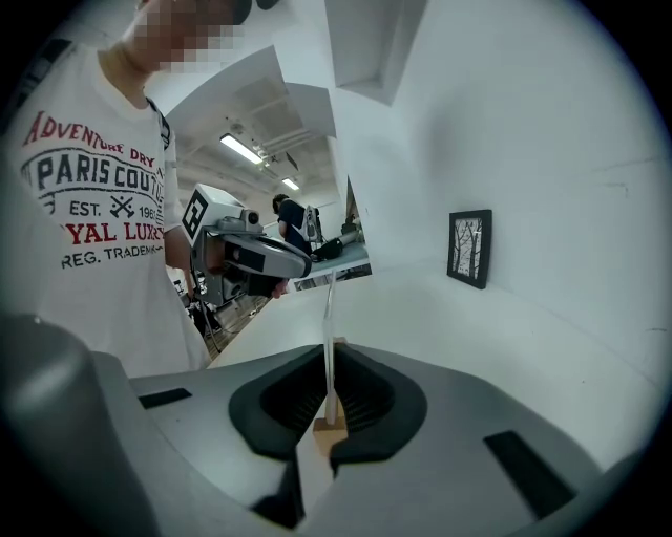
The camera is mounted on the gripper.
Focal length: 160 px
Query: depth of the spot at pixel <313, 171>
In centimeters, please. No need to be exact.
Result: Maybe 440 centimeters.
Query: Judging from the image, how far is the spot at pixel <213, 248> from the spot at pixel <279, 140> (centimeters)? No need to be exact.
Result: The distance is about 311 centimeters.
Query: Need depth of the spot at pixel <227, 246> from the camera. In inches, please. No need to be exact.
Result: Estimated at 7 inches.
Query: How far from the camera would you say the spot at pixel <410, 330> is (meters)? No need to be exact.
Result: It's 0.23 meters away.
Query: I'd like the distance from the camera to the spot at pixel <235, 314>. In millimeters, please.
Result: 2776 millimeters or so.
